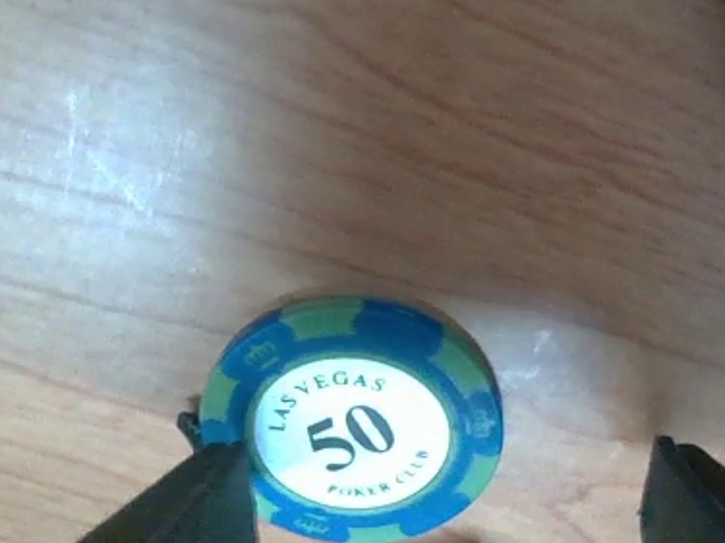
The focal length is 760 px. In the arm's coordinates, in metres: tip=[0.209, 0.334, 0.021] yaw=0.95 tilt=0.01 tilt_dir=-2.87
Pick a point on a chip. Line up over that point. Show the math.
Chip: pixel (360, 402)
Where the gripper would land: (450, 463)
Error right in the image ≈ -0.011 m
Error up in the image ≈ 0.010 m
Image right, in the arm's axes = (cos(yaw), sin(yaw)) = (cos(0.95), sin(0.95)) = (0.582, 0.813)
Image up, in the arm's axes = (-sin(yaw), cos(yaw)) = (-0.813, 0.582)
Move = error right × image right + error up × image up = -0.011 × (0.582, 0.813) + 0.010 × (-0.813, 0.582) = (-0.015, -0.003) m
Target = tip + move = (0.209, 0.334) + (-0.015, -0.003) = (0.194, 0.331) m
Length of the move = √((-0.015)² + (-0.003)²) = 0.015 m
Lined up before moving (within 0.02 m)? 0.015 < 0.02, so yes
